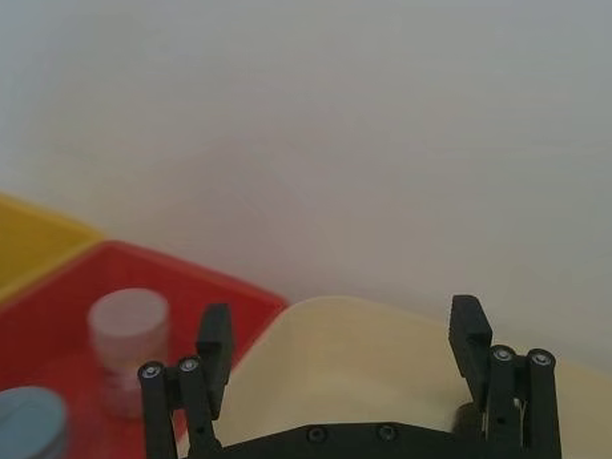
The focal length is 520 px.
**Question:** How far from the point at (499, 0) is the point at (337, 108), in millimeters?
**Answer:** Approx. 135mm.

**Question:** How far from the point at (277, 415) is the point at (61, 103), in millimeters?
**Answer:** Approx. 345mm.

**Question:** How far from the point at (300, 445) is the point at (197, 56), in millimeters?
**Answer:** Approx. 369mm.

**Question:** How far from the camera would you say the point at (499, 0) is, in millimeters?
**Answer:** Approx. 314mm.

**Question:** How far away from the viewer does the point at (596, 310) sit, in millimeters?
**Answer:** Approx. 382mm.

